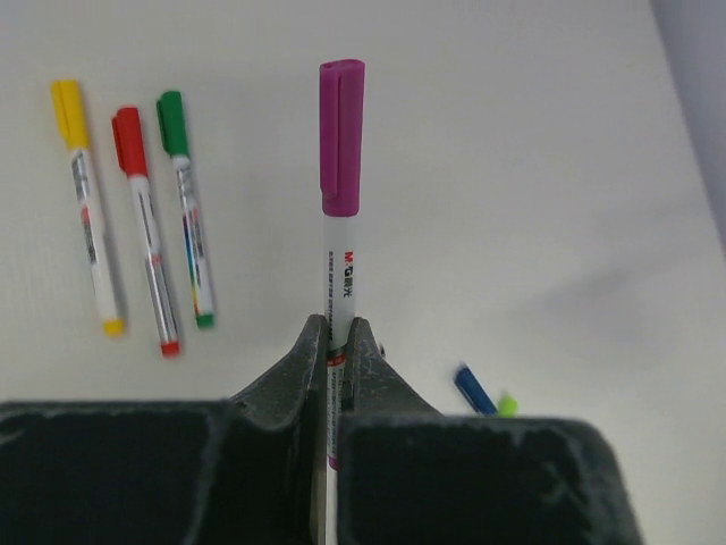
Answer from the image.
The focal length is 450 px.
**Need to know how much deeper the surface at x=143, y=51 is than the surface at x=297, y=380. (Unit: meters) Reply in plain English.**
I'd say 0.174 m.

**Which lies at the greater depth: the surface at x=286, y=258 or the surface at x=26, y=262? Reply in plain English.**
The surface at x=286, y=258 is deeper.

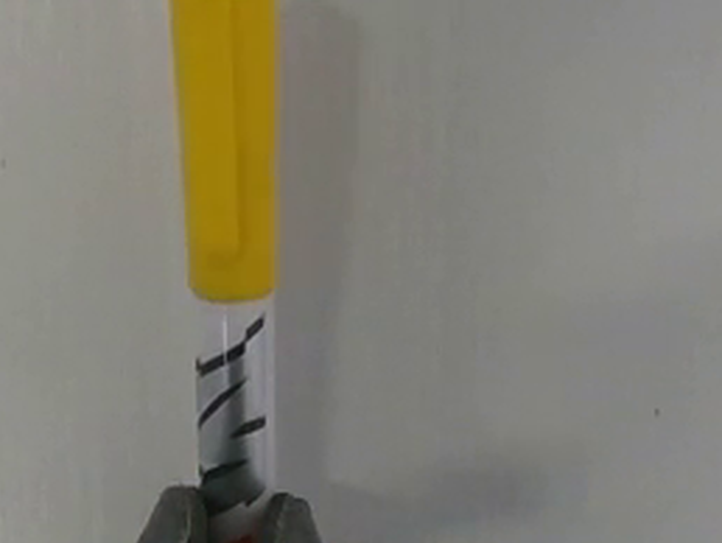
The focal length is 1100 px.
**Need to know how much deeper the surface at x=664, y=522 is than the surface at x=253, y=29. (Unit: meters) Reply in plain English.**
I'd say 0.042 m.

**Which lies at the greater depth: the surface at x=496, y=272 or the surface at x=225, y=457? Reply in plain English.**
The surface at x=496, y=272 is deeper.

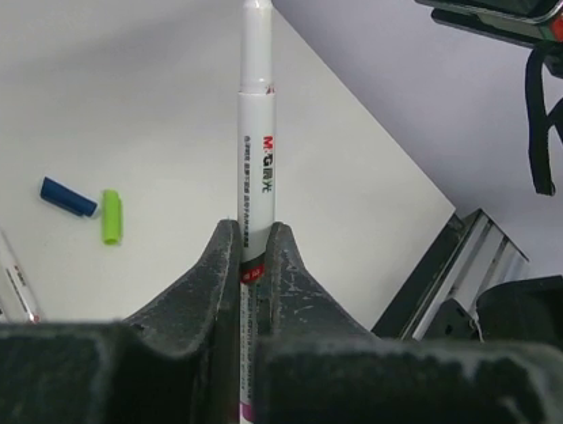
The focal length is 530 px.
**Need to know how much deeper the surface at x=305, y=116 is than the surface at x=194, y=132. (Unit: meters) Reply in plain English.**
I'd say 0.116 m.

**Which lies at the greater depth: the surface at x=204, y=18 or the surface at x=121, y=120? Reply in plain English.**
The surface at x=204, y=18 is deeper.

